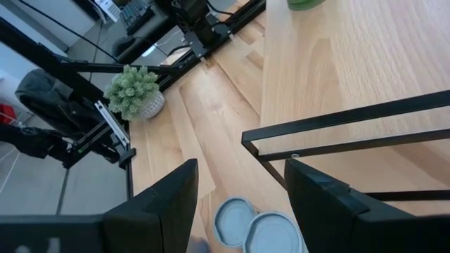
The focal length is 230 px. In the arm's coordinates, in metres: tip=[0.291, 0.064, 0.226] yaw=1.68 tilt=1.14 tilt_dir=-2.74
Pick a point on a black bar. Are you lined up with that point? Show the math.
Black bar: pixel (438, 194)
Where the gripper would land, going straight down: below the picture
Offset right in the picture: about 0.117 m
Offset up in the picture: about 0.051 m
Picture right, in the arm's axes = (cos(yaw), sin(yaw)) = (cos(1.68), sin(1.68)) = (-0.109, 0.994)
Picture up, in the arm's axes = (-sin(yaw), cos(yaw)) = (-0.994, -0.109)
Move = offset right * picture right + offset up * picture up = 0.117 * (-0.109, 0.994) + 0.051 * (-0.994, -0.109) = (-0.063, 0.111) m
Target = tip + move = (0.291, 0.064) + (-0.063, 0.111) = (0.228, 0.175) m
Distance to move = sqrt((-0.063)^2 + 0.111^2) = 0.128 m
Lined up (within 0.02 m)? 0.128 >= 0.02, so no
